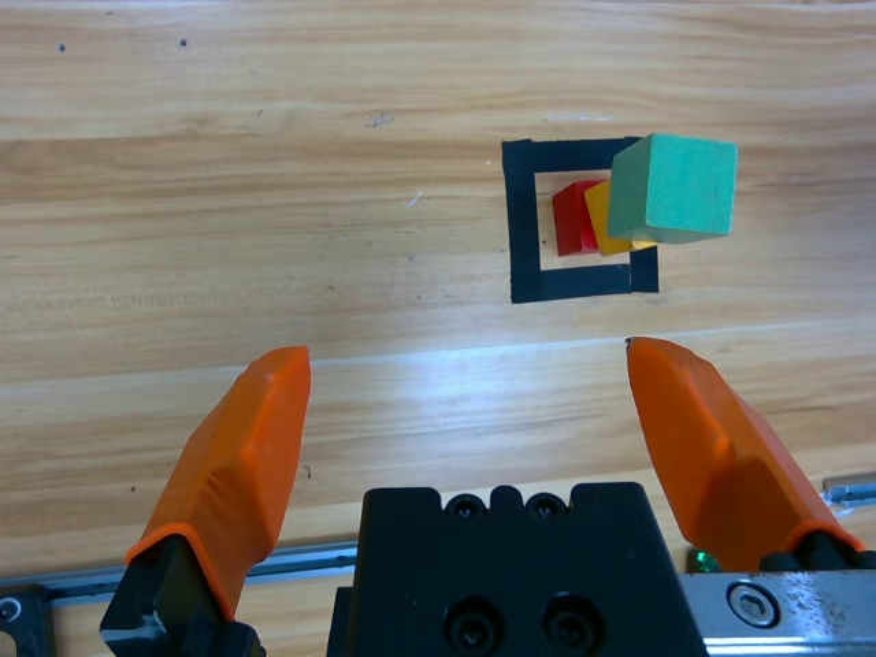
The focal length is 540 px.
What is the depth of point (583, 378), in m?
0.36
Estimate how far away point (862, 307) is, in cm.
38.0
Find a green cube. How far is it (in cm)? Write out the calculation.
Position in the image: (674, 184)
Opposite edges: (612, 184), (733, 194)
Size in the image = sqrt((733 - 612)**2 + (194 - 184)**2) = 121 px
True size ~ 5.3 cm
Depth = focal length * true size / size in the image = 540 * 5.3 / 121 = 23.7 cm
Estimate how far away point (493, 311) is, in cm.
34.6
